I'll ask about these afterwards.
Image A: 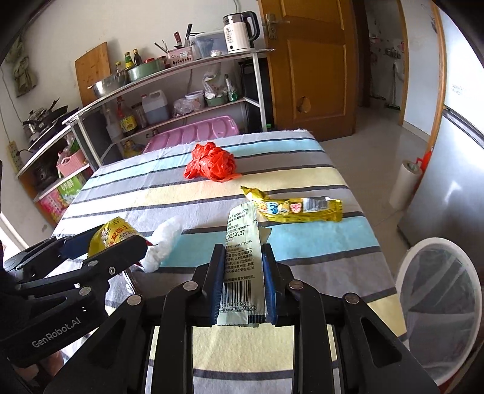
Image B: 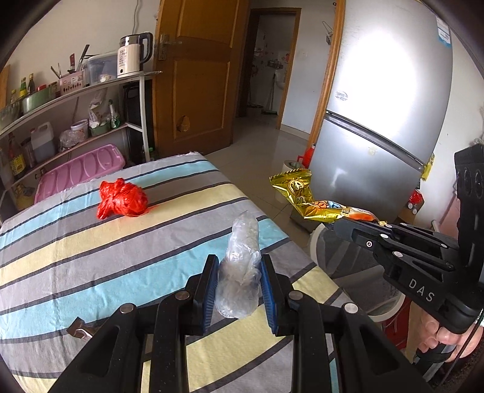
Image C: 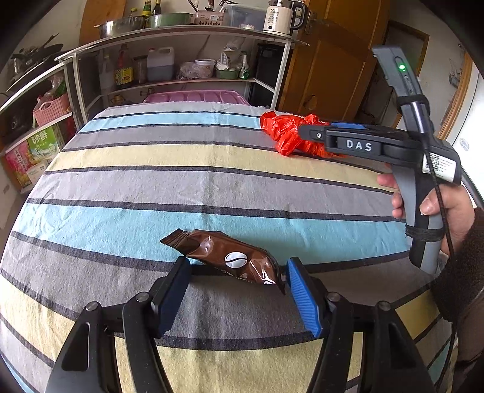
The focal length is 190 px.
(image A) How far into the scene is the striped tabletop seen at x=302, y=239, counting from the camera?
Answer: 18.1 centimetres
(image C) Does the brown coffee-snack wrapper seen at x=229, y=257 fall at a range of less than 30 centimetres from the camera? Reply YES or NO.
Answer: YES
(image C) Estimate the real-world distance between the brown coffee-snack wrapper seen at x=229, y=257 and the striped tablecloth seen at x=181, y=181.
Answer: 9.3 centimetres
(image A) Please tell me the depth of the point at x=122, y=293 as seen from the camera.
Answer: 16.0 centimetres
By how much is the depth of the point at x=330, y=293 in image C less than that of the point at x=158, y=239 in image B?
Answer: 14.8 centimetres
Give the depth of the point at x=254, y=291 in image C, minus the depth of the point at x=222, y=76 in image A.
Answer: -92.4 centimetres
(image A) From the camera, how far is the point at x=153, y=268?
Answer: 17.5 centimetres
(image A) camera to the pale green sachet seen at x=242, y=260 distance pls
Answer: 10.5 centimetres
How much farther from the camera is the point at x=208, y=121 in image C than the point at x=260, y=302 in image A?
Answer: 16.5 centimetres
